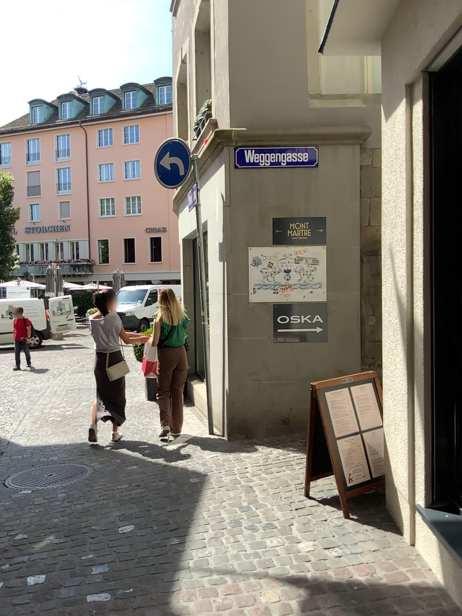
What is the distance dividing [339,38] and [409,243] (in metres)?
1.47

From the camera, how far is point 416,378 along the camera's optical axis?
2699mm

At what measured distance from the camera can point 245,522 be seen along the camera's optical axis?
318 cm

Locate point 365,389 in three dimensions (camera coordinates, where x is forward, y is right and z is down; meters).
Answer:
(3.50, 0.92, 0.57)

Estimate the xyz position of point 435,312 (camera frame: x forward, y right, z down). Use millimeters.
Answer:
(2549, 1015, 33)

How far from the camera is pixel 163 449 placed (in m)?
4.92

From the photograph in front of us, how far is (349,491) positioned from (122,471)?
1955 mm

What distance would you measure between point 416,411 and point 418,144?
140cm

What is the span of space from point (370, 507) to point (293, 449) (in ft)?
5.20

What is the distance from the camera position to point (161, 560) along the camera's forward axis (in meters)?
2.79

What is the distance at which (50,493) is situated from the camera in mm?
3906

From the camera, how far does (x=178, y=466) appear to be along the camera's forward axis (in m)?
4.38

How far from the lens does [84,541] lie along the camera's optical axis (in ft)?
10.1

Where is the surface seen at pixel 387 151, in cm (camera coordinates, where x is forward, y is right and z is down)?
(302, 92, -91)

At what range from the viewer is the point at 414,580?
2.48 metres

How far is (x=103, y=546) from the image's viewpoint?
3004mm

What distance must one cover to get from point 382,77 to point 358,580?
9.20 ft
